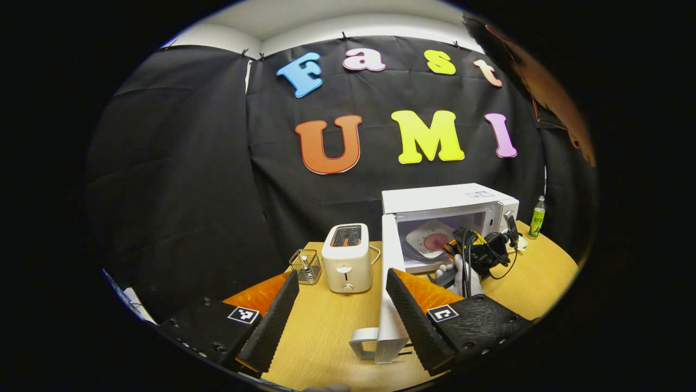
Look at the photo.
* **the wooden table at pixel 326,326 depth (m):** 0.302
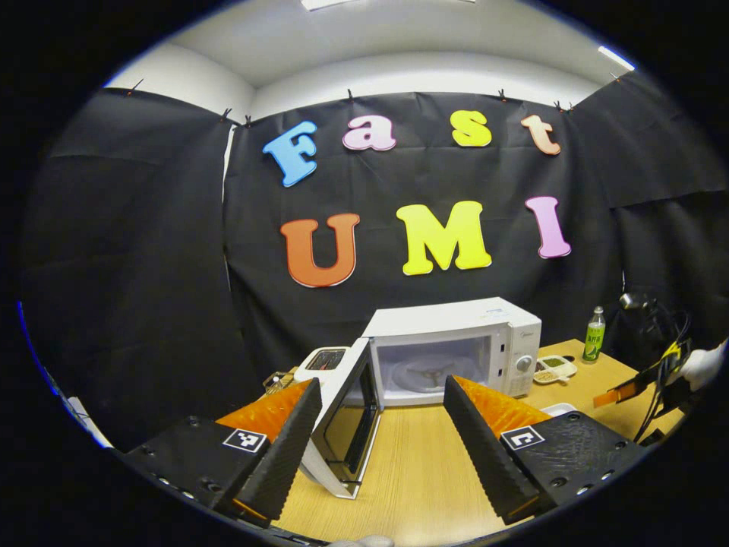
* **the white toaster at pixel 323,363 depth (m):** 0.548
